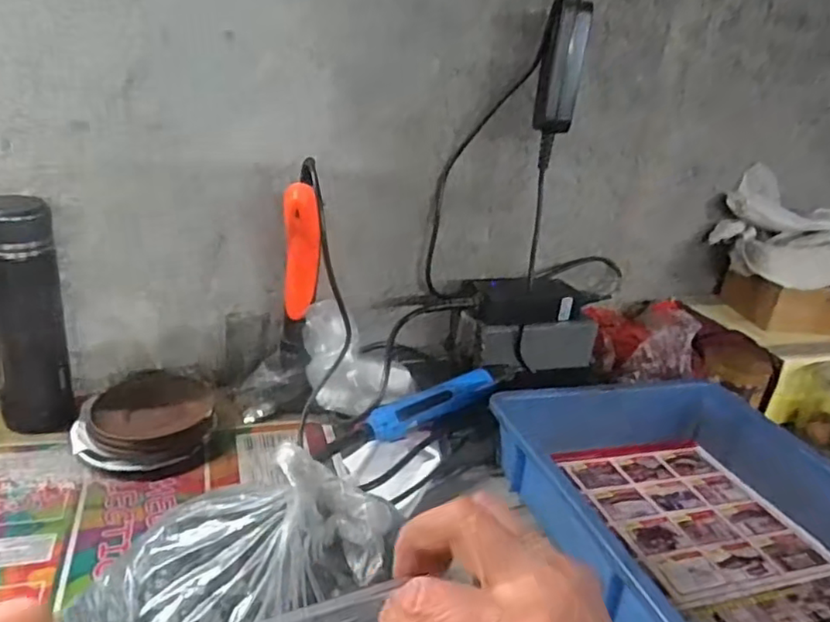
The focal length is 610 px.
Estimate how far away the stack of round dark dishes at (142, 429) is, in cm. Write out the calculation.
Endpoints: (71, 427), (215, 427)
Physical size ≈ 14.7 cm
Size in the image = 215 - 71 = 144 px
Depth = focal length · physical size / size in the image = 610 · 14.7 / 144 = 62.3 cm
